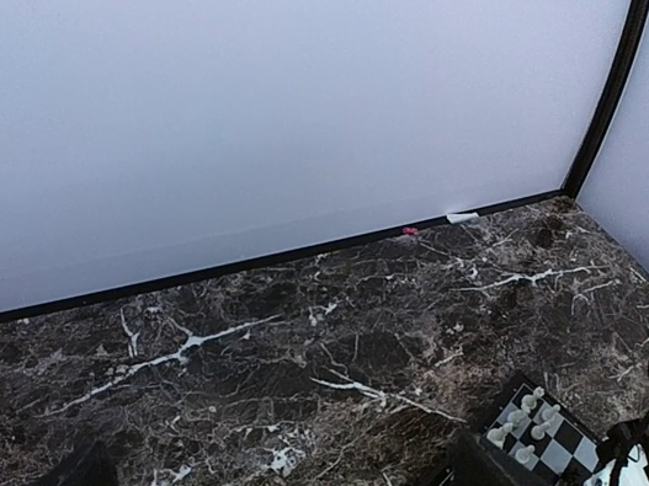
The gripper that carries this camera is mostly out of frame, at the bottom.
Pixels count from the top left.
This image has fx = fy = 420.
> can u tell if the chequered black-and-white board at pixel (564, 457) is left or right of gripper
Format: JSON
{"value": "right"}
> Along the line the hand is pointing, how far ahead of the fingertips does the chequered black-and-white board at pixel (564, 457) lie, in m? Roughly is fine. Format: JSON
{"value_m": 0.14}
